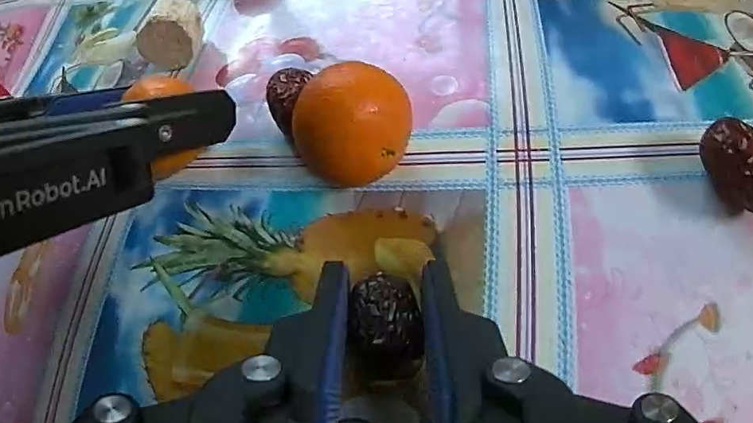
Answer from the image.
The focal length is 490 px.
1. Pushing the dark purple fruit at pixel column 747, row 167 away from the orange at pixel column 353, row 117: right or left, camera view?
Right.
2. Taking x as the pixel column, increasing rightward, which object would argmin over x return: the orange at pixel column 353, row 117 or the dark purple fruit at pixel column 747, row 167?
The orange.
